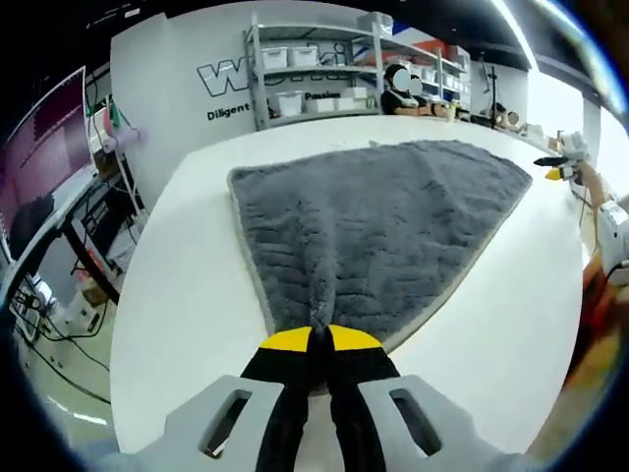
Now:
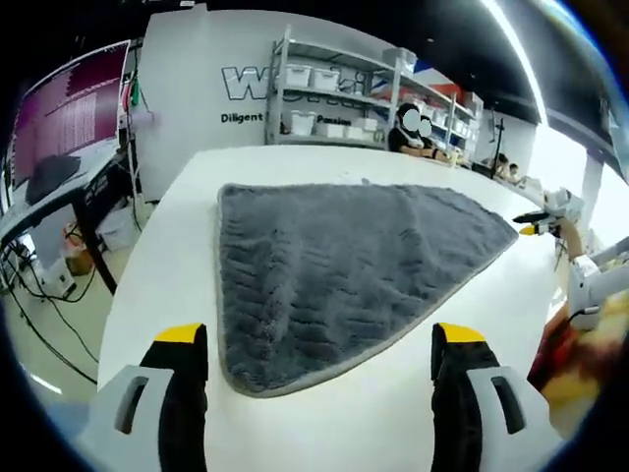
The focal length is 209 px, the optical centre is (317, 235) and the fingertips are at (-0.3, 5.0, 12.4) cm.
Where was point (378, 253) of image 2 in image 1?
[408, 208]
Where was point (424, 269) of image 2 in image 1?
[457, 218]
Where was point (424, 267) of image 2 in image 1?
[456, 216]
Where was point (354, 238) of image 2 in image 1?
[379, 198]
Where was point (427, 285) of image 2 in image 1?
[464, 233]
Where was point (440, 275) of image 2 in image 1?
[474, 223]
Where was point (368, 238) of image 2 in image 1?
[393, 196]
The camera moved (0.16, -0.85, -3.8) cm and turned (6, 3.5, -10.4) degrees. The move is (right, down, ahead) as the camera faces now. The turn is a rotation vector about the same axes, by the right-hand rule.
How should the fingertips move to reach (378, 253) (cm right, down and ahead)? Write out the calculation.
In image 1: (408, 208)
Lens distortion: too large to triangulate
Depth by eye: about 25.0 cm
Right of the camera: about 7.5 cm
Down from the camera: about 2.2 cm
Offset = (right, down, depth) - fingertips = (7.5, 2.2, 25.0) - (-0.3, 5.0, 12.4) = (7.8, -2.8, 12.6) cm
If I closed now, would that point be between the fingertips? no
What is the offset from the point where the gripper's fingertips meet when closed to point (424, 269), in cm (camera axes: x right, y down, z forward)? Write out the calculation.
In image 1: (457, 218)
Lens distortion: too large to triangulate
Depth by eye: about 23.1 cm
Right of the camera: about 13.1 cm
Down from the camera: about 4.2 cm
Offset = (right, down, depth) - fingertips = (13.1, 4.2, 23.1) - (-0.3, 5.0, 12.4) = (13.4, -0.8, 10.7) cm
If I closed now, would that point be between the fingertips? no
